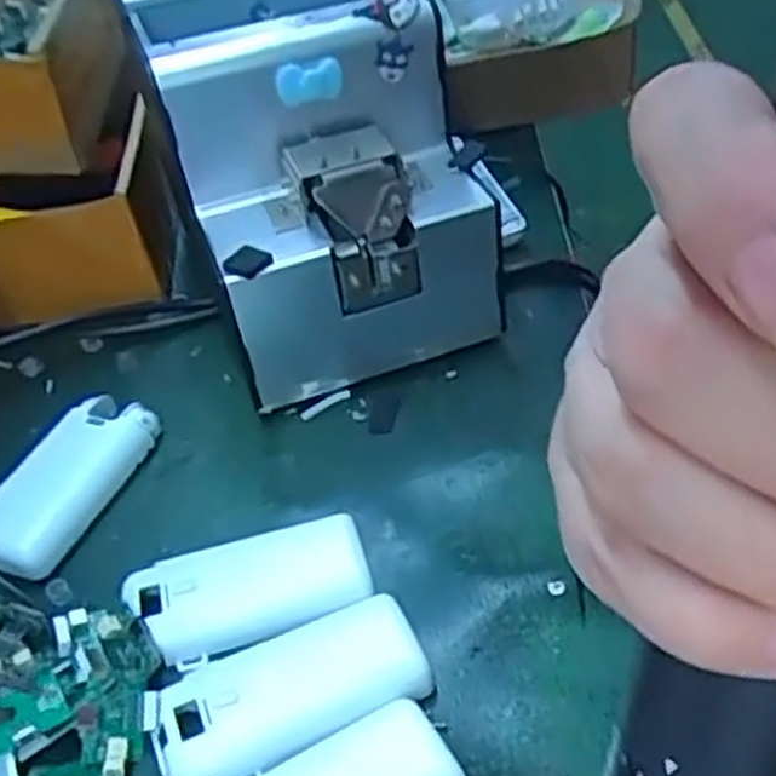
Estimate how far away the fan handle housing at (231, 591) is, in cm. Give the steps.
Endpoints: (132, 614), (359, 538)
Real span: about 9.2 cm
Span in pixels = sqrt((359 - 132)^2 + (614 - 538)^2) = 239 px
Focal length: about 950 px
Distance = focal length * real span / span in pixels = 950 * 9.2 / 239 = 36.6 cm
